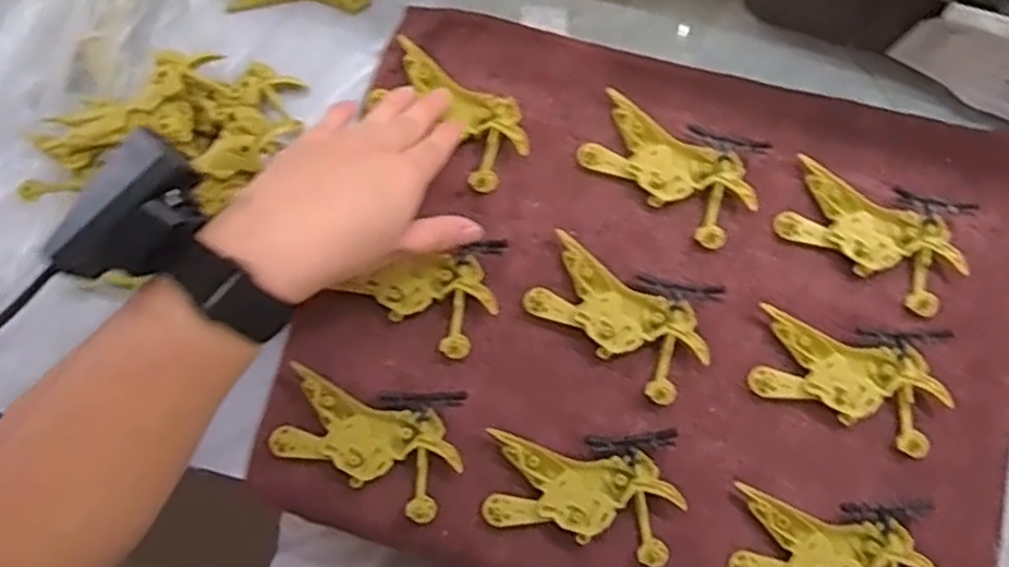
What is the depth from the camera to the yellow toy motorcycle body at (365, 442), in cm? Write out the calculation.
Opposite edges: (301, 390), (463, 468)
Physical size across the line of sight: about 9.9 cm
Size in pixels = sqrt((463 - 301)^2 + (468 - 390)^2) = 180 px
Focal length: about 800 px
Depth = focal length * physical size / size in pixels = 800 * 9.9 / 180 = 44.0 cm
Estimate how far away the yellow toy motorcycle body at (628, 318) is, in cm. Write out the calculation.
Opposite edges: (561, 254), (710, 361)
Physical size across the line of sight: about 10.4 cm
Size in pixels = sqrt((710 - 561)^2 + (361 - 254)^2) = 183 px
Depth = focal length * physical size / size in pixels = 800 * 10.4 / 183 = 45.5 cm
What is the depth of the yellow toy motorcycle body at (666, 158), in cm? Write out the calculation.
Opposite edges: (611, 110), (758, 208)
Physical size across the line of sight: about 10.5 cm
Size in pixels = sqrt((758 - 611)^2 + (208 - 110)^2) = 177 px
Depth = focal length * physical size / size in pixels = 800 * 10.5 / 177 = 47.5 cm
